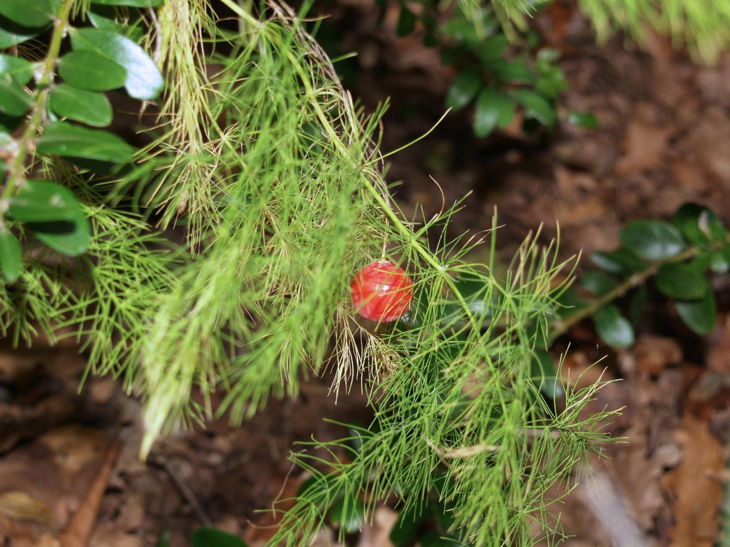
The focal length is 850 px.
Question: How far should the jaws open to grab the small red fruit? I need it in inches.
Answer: That'd be about 0.5 inches.

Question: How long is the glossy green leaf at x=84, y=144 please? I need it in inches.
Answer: Looks like 0.7 inches.

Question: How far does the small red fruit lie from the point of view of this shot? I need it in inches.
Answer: 6.4 inches or so.

